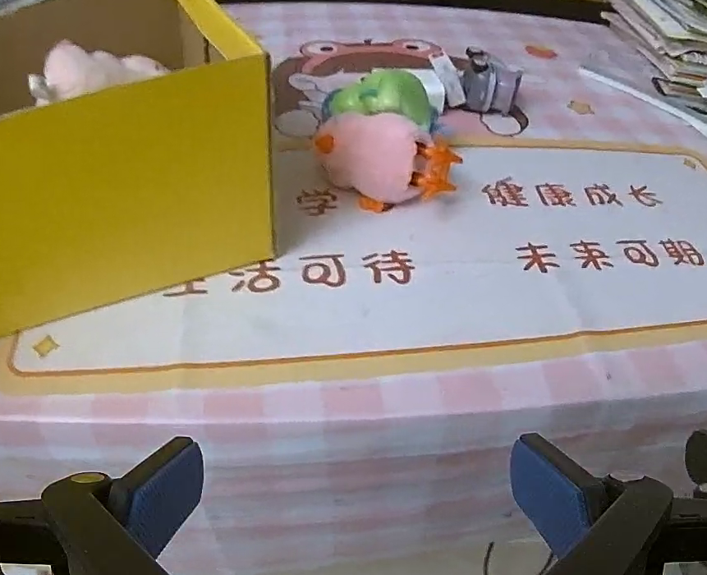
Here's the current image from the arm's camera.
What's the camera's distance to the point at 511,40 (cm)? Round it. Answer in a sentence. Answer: It's about 65 centimeters away.
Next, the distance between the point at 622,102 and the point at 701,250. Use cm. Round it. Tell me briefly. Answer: Estimated: 23 centimeters.
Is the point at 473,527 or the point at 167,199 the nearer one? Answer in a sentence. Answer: The point at 167,199 is closest.
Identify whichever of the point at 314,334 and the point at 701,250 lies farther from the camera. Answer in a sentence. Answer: The point at 701,250 is the farther one.
